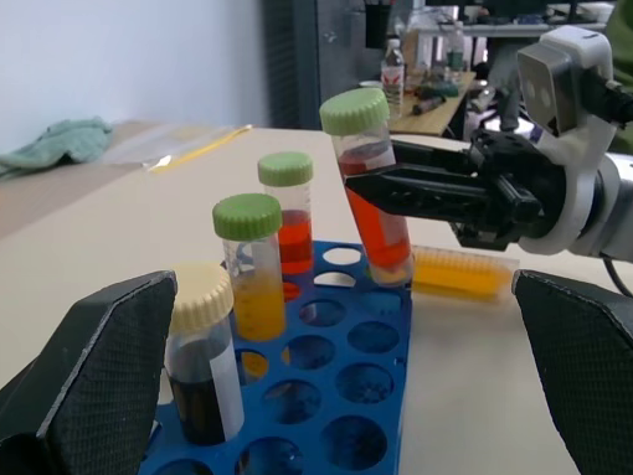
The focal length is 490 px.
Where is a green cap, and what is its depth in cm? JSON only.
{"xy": [355, 112], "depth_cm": 24.3}
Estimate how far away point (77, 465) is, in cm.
6.1
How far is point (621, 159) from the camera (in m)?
0.27
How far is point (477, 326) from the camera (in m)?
0.33
